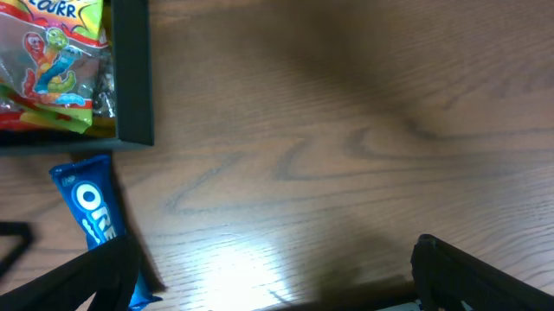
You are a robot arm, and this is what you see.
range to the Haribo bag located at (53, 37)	25.5 cm
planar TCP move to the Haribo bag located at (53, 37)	20.4 cm left; 6.3 cm up
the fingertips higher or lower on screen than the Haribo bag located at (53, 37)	lower
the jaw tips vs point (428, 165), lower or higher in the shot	lower
